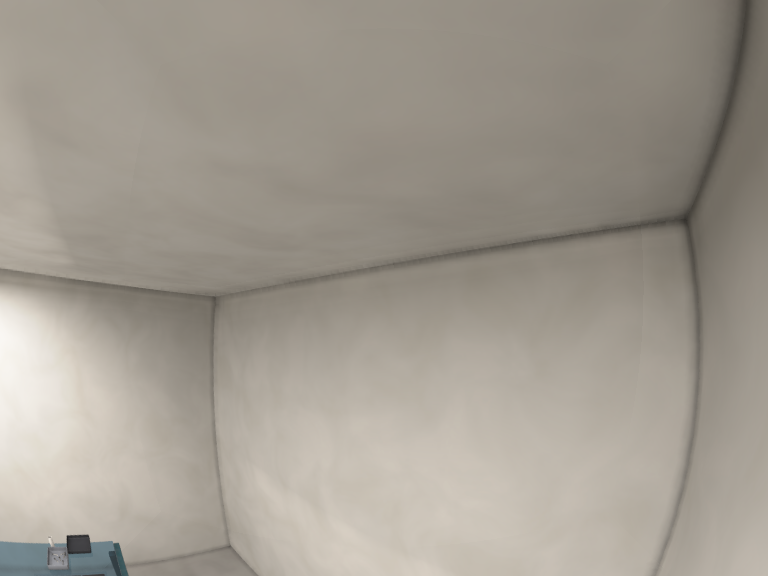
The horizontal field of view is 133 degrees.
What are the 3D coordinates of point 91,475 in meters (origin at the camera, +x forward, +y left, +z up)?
(1.552, 2.286, -1.465)

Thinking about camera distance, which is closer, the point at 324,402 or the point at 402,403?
the point at 402,403

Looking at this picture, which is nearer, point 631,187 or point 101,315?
point 631,187

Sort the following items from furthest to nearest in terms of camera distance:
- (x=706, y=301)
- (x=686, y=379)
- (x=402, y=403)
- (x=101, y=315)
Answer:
(x=101, y=315)
(x=402, y=403)
(x=686, y=379)
(x=706, y=301)

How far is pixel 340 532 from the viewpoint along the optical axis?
1.363 metres

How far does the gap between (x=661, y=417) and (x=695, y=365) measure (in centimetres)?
17.0

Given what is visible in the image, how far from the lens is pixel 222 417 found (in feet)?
7.821

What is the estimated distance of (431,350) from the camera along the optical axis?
1170 mm

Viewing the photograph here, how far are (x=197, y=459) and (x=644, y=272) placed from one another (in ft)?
10.601

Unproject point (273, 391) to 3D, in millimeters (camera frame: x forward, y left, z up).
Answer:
(1851, 666, -624)

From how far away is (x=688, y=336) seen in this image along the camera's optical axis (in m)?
0.613

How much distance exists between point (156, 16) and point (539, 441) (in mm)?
1221

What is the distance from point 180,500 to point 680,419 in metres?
3.342

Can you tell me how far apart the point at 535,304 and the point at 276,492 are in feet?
6.250

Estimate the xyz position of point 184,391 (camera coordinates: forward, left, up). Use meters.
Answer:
(2.335, 1.676, -0.870)

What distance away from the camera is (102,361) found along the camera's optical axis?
1833 millimetres

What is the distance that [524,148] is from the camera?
46.6 centimetres

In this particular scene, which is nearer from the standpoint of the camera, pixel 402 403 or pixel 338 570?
pixel 402 403

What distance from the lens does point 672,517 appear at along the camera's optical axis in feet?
1.706

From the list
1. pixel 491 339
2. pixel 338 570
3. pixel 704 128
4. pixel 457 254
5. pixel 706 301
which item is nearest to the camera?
pixel 704 128

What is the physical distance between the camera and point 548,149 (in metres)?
0.459

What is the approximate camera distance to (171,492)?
6.702 ft

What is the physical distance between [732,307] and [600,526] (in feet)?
2.478
